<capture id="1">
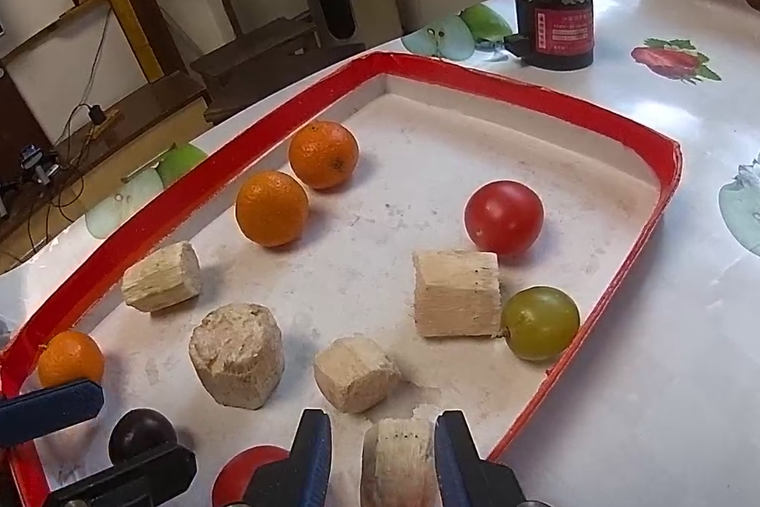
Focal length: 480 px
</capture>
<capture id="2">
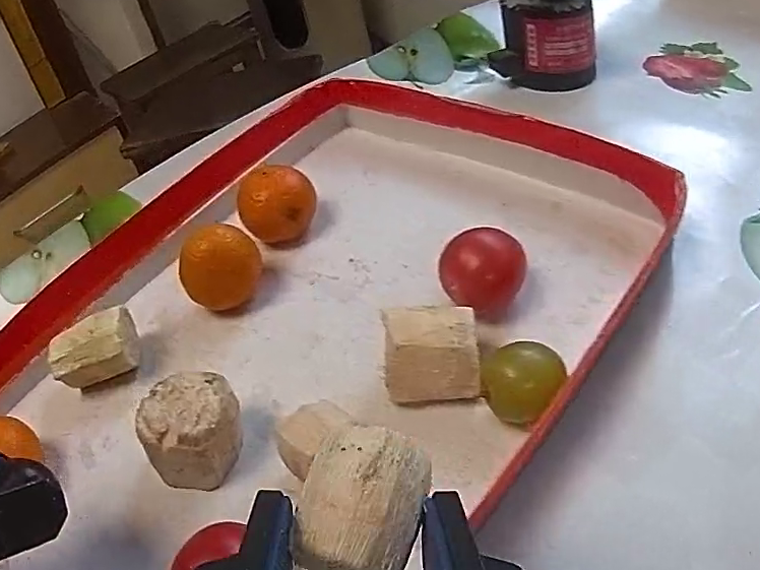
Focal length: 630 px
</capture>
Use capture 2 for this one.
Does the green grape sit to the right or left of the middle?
right
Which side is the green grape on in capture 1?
right
